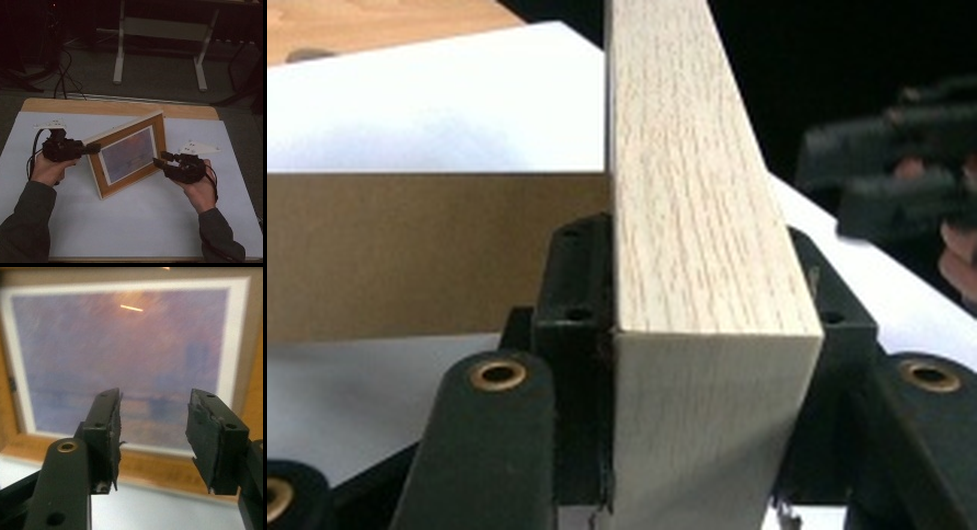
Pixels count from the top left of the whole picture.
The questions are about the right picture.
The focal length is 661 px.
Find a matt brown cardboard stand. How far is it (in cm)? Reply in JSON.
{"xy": [365, 259], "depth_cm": 24.2}
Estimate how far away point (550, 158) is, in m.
0.431
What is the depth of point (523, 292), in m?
0.245
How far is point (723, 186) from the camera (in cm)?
8.9
